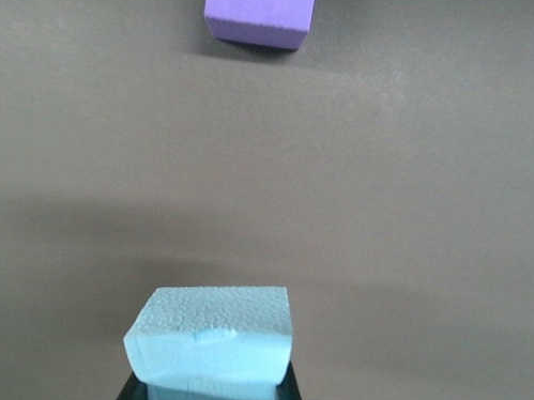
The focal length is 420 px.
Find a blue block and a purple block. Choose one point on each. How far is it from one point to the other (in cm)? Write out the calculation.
Blue block: pixel (208, 353), depth ~ 14.1 cm
Purple block: pixel (260, 11), depth ~ 23.7 cm
Gap across the image ~ 17.3 cm
Depth gap = 23.7 - 14.1 = 9.6 cm
Straight-line distance = sqrt(gap across the image**2 + depth gap**2) = sqrt(17.3**2 + 9.6**2) = 19.8 cm
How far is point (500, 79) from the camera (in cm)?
29.2
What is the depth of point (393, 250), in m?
0.326
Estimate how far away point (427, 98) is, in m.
0.297
